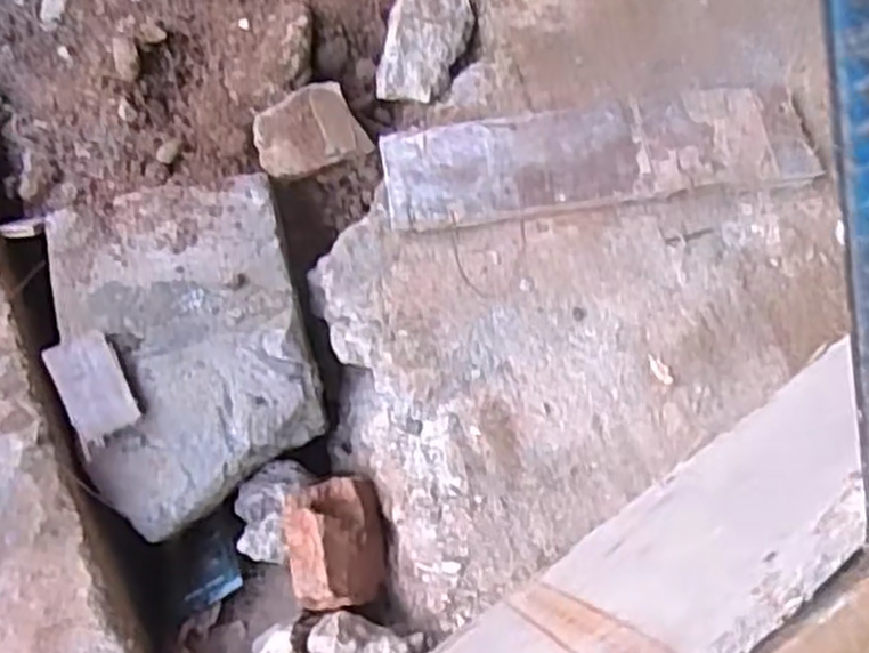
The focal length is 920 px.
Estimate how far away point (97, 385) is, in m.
0.739
